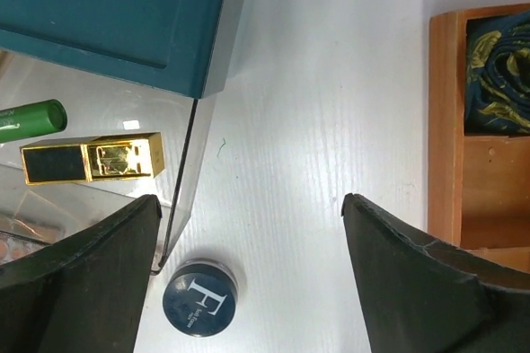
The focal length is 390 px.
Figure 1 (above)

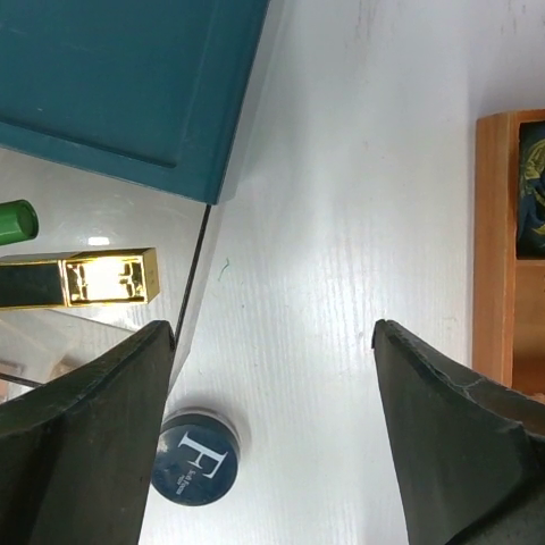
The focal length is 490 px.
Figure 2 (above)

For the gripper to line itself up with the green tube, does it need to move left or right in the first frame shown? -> left
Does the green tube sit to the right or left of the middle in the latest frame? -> left
